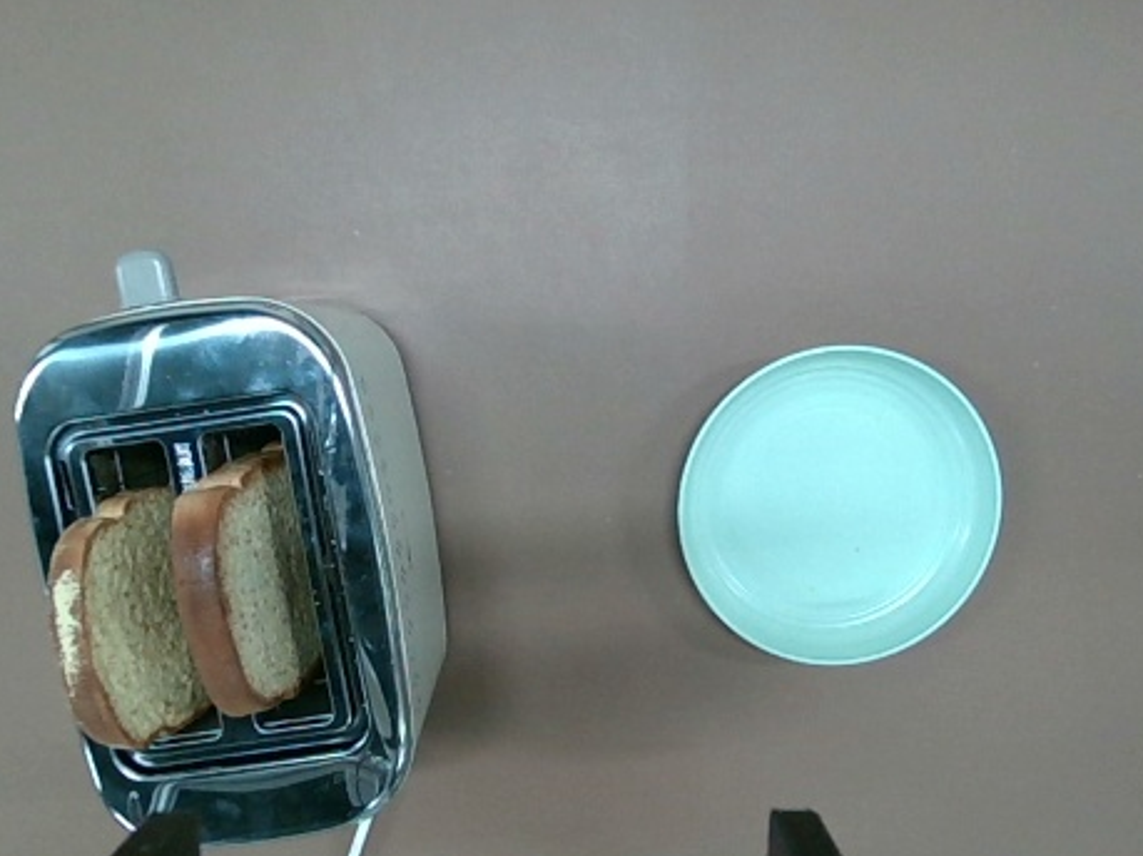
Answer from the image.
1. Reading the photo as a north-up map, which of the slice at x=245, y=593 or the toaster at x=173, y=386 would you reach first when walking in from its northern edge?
The toaster
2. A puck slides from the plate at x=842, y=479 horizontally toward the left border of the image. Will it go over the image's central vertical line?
Yes
